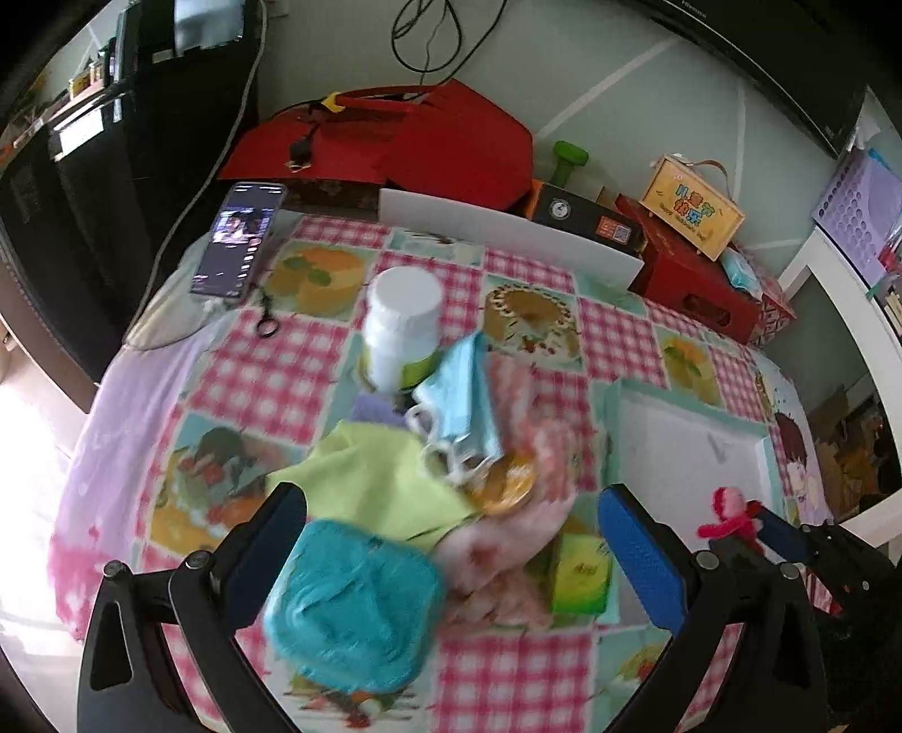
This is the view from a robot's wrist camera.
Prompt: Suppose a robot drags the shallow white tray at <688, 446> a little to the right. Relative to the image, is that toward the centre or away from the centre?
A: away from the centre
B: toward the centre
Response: A

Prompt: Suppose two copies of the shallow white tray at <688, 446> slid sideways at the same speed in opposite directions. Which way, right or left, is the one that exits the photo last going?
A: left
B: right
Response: A

